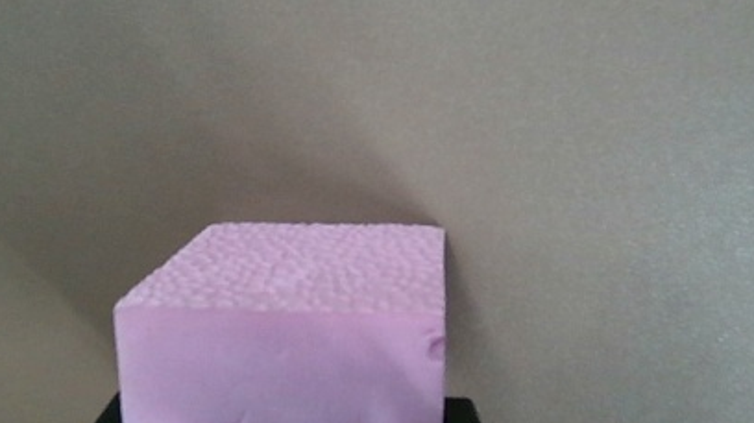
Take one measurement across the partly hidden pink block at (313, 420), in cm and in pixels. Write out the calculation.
Actual size ~ 5.8 cm
Opposite edges: (124, 420), (440, 420)
Size in pixels = 440 - 124 = 316 px
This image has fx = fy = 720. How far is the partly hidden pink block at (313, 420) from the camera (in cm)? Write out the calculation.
Depth = focal length * actual size / size in pixels = 720 * 5.8 / 316 = 13.2 cm
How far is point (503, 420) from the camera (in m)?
0.185
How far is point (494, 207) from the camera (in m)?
0.176
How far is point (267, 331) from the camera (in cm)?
12.6
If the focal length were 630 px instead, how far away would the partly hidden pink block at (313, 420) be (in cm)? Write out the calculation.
Depth = focal length * actual size / size in pixels = 630 * 5.8 / 316 = 11.6 cm
